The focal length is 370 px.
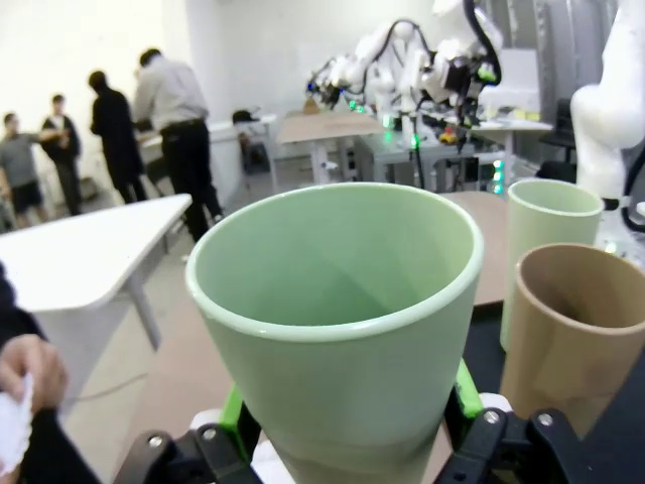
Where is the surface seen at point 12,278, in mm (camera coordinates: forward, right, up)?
(632, -717, -71)

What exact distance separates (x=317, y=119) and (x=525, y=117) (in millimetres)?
1350

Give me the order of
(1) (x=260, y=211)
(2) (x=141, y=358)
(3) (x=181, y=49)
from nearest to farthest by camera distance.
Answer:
(1) (x=260, y=211), (2) (x=141, y=358), (3) (x=181, y=49)

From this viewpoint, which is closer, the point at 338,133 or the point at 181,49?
the point at 338,133

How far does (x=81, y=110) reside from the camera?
3295 mm

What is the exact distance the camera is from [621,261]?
164mm

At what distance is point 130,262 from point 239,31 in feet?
14.266

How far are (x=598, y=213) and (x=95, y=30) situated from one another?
4.394 m

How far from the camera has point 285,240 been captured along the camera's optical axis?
0.126m

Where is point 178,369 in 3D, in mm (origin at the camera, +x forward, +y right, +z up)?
(362, -154, -130)

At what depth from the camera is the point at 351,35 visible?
13.043ft

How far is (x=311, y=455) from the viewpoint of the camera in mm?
94

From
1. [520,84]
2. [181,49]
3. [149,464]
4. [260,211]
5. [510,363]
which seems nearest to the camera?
[149,464]

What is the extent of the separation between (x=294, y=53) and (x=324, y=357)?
4711mm

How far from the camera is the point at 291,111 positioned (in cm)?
441.7

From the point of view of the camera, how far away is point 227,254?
0.110 metres

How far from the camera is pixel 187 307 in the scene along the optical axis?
47.0 cm

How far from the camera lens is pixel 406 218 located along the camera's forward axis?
0.117 metres

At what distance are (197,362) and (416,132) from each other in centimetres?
177.3

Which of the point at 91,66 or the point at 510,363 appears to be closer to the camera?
the point at 510,363

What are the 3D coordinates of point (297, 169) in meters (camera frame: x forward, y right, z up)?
(3.996, -0.273, 0.859)

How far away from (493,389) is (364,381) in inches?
10.84

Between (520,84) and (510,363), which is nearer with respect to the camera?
(510,363)
